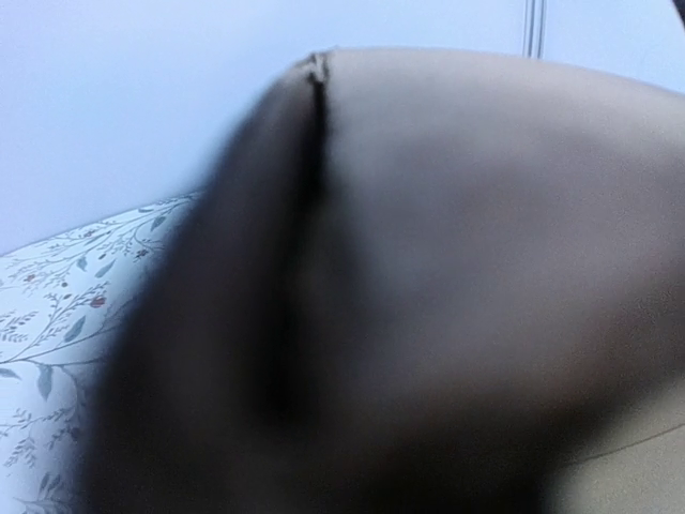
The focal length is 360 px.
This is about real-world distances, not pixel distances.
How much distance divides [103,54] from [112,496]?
1.358ft

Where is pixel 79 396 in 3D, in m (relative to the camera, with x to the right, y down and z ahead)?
(-0.174, 0.097, 0.189)

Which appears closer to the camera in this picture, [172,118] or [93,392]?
[93,392]

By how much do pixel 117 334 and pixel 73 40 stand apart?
32.3 cm

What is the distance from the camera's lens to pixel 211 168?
444 millimetres

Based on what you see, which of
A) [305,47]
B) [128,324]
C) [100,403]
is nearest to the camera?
[100,403]

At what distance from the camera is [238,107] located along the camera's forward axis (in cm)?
42.1

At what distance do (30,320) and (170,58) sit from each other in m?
0.32

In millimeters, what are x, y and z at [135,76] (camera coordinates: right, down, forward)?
(-232, -200, 340)

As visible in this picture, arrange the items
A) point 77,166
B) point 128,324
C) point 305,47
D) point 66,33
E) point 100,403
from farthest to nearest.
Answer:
point 305,47 → point 77,166 → point 66,33 → point 128,324 → point 100,403

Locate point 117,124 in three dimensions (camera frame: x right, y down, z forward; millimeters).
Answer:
(-259, -149, 356)

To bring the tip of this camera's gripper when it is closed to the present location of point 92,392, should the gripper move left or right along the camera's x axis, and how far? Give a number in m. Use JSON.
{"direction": "left", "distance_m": 0.165}

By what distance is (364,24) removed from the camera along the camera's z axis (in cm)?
43.6

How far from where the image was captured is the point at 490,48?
554 mm

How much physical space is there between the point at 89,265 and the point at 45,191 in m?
0.14

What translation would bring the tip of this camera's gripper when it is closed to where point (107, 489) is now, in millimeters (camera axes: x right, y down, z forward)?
(-126, 76, 49)

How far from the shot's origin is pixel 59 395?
18.7 centimetres

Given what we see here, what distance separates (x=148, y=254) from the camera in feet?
1.07

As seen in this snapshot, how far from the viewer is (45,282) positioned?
292 mm

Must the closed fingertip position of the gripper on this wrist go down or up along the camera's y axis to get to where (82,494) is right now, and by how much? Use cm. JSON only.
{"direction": "down", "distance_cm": 8.1}

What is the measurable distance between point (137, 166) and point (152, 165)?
1.9cm

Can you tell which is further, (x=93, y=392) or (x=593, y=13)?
(x=593, y=13)

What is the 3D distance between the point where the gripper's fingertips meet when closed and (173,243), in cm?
30.4

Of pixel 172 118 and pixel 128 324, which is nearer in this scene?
pixel 128 324

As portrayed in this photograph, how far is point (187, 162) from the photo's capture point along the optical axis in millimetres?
424

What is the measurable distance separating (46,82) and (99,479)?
1.297 feet

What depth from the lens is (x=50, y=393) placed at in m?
0.19
